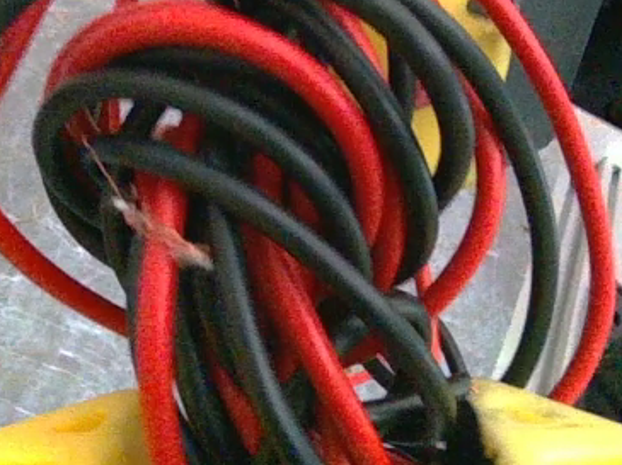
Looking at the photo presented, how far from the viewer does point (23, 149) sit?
29.6cm

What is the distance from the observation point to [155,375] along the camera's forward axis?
70 millimetres

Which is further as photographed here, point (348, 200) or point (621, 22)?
point (621, 22)

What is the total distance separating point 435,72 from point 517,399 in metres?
0.044

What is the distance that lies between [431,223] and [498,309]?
0.358 m

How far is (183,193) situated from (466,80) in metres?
0.032

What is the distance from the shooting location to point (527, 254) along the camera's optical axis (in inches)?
18.52

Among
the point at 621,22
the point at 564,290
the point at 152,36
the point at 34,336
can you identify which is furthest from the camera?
the point at 564,290

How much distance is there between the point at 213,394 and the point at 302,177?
0.094 feet

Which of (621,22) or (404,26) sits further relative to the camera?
(621,22)

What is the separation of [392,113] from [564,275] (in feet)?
1.382

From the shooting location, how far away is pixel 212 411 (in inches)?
3.07

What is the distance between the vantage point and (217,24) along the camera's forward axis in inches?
2.43

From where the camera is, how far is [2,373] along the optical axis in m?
0.234

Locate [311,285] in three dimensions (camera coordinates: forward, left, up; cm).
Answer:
(7.1, 0.0, -0.5)

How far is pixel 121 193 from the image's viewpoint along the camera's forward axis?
0.069 m

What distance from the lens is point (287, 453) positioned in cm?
7.1

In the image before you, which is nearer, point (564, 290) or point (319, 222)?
point (319, 222)

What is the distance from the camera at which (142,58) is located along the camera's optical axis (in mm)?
65

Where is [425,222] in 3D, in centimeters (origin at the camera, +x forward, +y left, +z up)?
(7.2, -1.2, 0.1)

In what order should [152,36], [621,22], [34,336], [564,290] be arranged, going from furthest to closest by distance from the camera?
[564,290] → [34,336] → [621,22] → [152,36]

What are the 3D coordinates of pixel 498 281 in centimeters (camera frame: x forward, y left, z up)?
(42.9, -11.8, -3.0)

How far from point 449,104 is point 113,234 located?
0.039m
